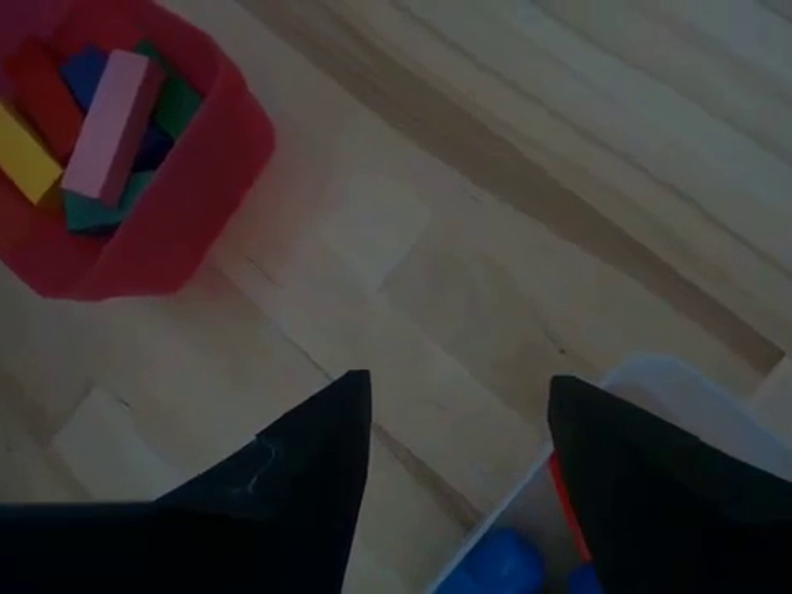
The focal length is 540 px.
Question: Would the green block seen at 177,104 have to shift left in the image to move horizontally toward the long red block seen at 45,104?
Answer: Yes.

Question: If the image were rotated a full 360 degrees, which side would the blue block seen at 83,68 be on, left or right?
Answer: Left.

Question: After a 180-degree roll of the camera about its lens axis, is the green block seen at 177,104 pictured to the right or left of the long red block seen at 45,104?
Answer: Left.

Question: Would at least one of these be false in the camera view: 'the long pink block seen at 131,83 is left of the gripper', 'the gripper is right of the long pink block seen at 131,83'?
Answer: No.

